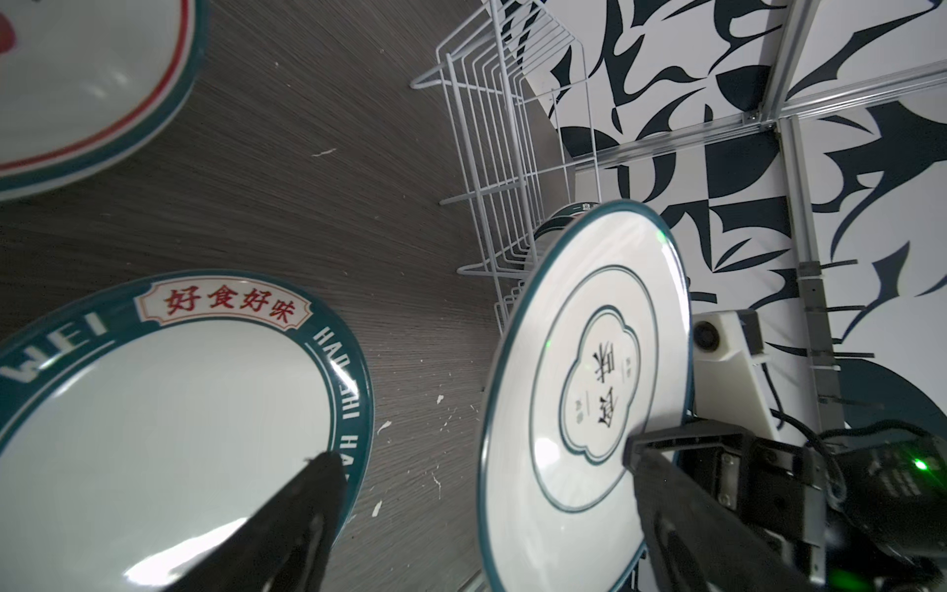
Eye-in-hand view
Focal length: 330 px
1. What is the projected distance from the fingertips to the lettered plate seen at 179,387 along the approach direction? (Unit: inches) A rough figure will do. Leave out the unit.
2
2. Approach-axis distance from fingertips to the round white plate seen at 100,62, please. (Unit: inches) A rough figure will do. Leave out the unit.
3
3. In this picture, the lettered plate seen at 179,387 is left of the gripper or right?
left
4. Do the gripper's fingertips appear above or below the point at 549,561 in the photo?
above
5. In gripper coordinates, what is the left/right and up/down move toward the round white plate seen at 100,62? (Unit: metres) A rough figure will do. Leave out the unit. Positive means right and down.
[-0.14, -0.10]
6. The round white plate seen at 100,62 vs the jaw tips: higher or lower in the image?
higher
